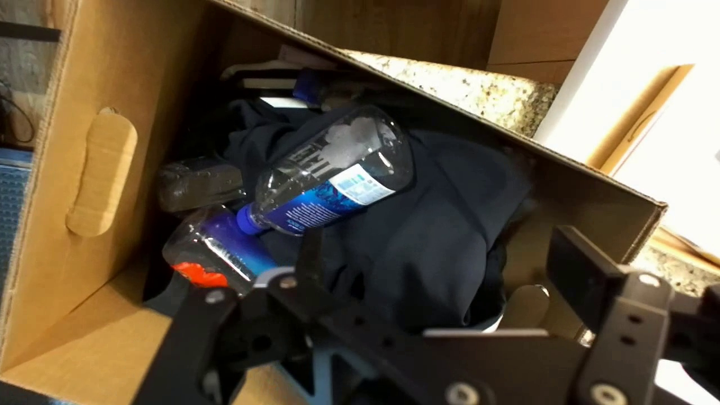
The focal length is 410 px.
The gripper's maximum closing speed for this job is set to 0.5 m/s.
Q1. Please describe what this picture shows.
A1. The picture shows a cardboard box holding clear plastic bottles and dark fabric, viewed from above with parts of a black gripper in the foreground.

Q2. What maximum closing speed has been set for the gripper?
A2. 0.5 m/s

Q3. Estimate how far from the lens the handle cutout seen at column 101, row 175 is. Roughly is fine.
A3. 0.31m.

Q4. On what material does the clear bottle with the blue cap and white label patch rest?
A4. It rests on dark fabric.

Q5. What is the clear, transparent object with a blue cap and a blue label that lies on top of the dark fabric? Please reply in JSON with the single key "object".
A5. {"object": "plastic bottle"}

